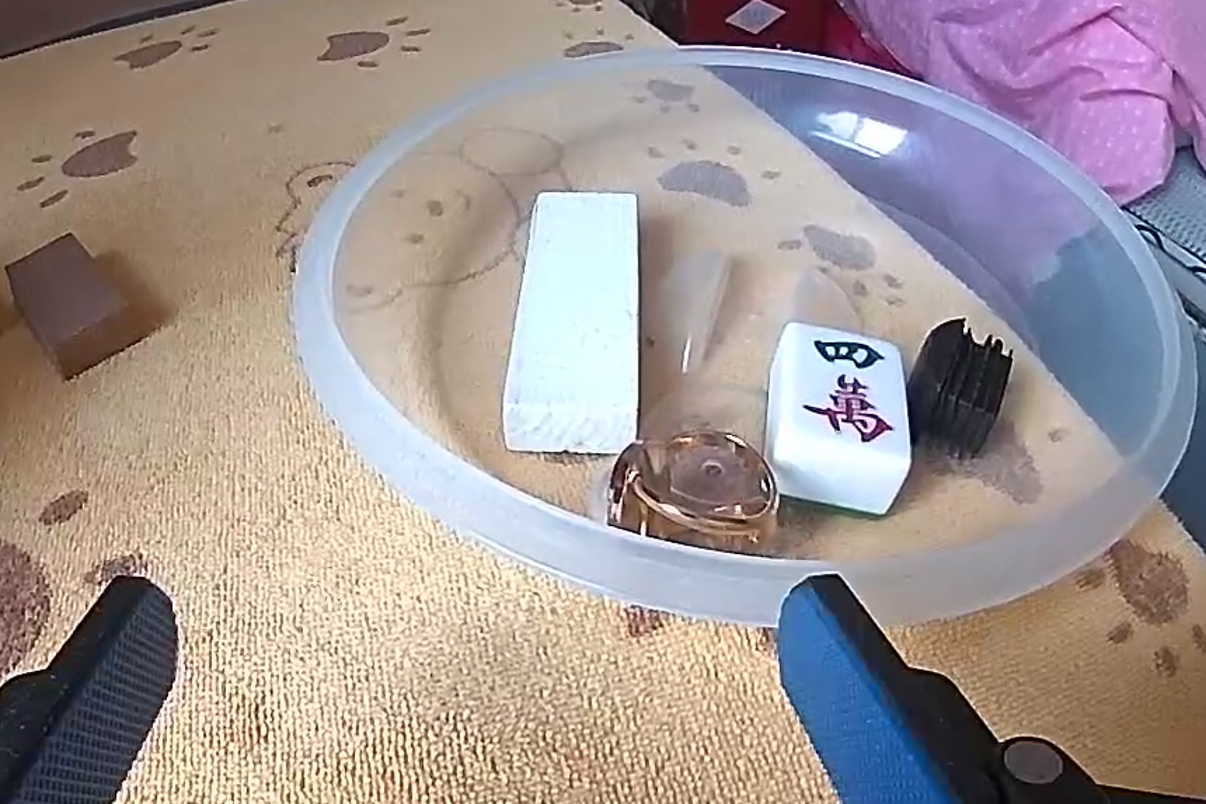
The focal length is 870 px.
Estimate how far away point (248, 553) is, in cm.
18.1
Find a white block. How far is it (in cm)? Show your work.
Location: (574, 355)
Endpoints: (515, 319), (639, 324)
Span in the image = sqrt((639 - 515)^2 + (324 - 319)^2) = 124 px
Physical span ≈ 3.0 cm
Distance = focal length * physical span / span in the image = 870 * 3.0 / 124 = 21.0 cm
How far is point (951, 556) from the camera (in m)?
0.122
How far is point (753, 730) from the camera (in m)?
0.139
